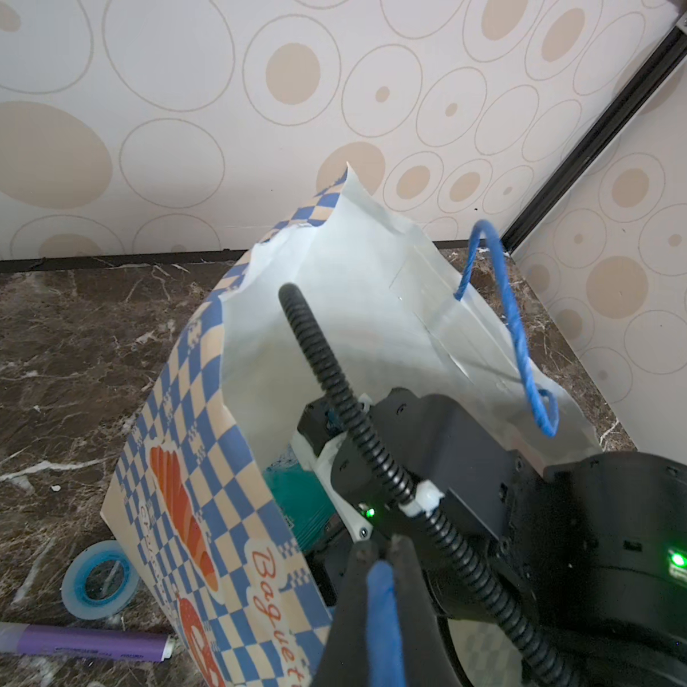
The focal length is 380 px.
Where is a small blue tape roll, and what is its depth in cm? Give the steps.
Position in the image: (88, 609)
Edges: (79, 554), (115, 613)
Span in pixels = √((115 - 79)² + (613 - 554)²) = 69 px
True span ≈ 5.0 cm
Depth = focal length × true span / span in pixels = 380 × 5.0 / 69 = 27.5 cm
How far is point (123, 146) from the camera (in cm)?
38.3
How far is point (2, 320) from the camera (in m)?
0.36
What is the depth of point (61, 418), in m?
0.34
